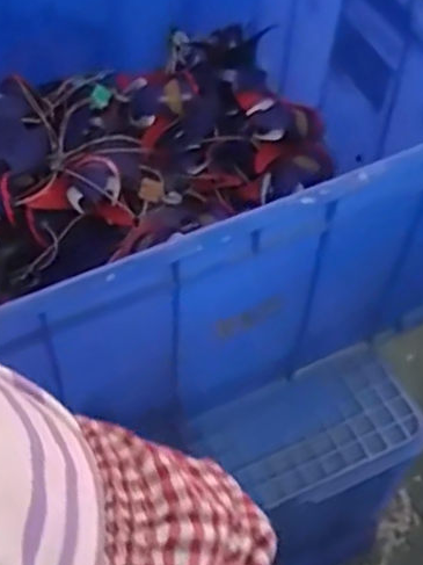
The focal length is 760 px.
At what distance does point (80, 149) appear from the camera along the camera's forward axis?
89.0 centimetres

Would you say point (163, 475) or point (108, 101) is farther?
point (108, 101)

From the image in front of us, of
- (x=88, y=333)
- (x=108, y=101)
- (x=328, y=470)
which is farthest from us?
(x=108, y=101)

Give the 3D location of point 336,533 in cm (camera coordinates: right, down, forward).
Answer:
(15.7, 31.7, 104.0)

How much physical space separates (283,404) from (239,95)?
39.0cm

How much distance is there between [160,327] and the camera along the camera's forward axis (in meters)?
0.64

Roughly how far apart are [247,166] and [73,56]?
0.960 feet

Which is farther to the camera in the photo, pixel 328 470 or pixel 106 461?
pixel 328 470

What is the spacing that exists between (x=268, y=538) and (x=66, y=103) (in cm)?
65.7

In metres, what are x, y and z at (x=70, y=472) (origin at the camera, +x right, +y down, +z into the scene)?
(-0.049, 0.064, 0.264)

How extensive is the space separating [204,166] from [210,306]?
34.3 cm

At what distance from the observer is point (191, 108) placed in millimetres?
957

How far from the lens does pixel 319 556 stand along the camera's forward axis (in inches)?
41.50

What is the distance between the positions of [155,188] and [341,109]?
265 mm

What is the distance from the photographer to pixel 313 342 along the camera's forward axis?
848 mm

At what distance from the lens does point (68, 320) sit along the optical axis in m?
0.57

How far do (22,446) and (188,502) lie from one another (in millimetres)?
108

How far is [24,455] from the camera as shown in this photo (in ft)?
0.75

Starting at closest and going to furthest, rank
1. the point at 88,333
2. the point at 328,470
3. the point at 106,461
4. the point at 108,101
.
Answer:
1. the point at 106,461
2. the point at 88,333
3. the point at 328,470
4. the point at 108,101

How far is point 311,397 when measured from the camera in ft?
2.85

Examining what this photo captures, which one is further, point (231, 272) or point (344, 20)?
point (344, 20)

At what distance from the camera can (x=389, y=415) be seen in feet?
2.85

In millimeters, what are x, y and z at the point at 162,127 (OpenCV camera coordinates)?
(-59, -189, 913)
